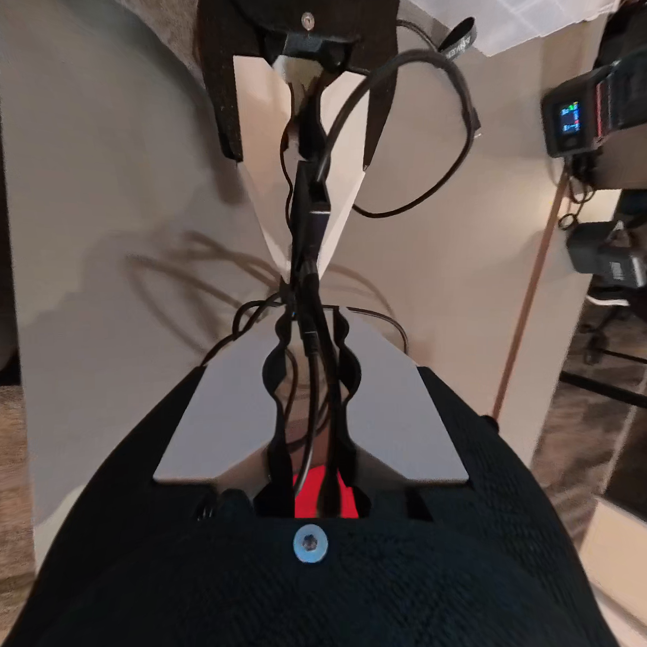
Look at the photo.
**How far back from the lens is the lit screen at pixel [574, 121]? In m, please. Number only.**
0.373

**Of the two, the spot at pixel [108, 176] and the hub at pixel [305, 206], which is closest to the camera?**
hub at pixel [305, 206]

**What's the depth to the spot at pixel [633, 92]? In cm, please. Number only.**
36.1

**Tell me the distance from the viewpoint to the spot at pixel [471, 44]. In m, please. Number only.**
0.292

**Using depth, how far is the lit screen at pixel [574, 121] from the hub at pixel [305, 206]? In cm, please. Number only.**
42.5

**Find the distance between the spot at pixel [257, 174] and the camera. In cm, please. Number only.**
14.8

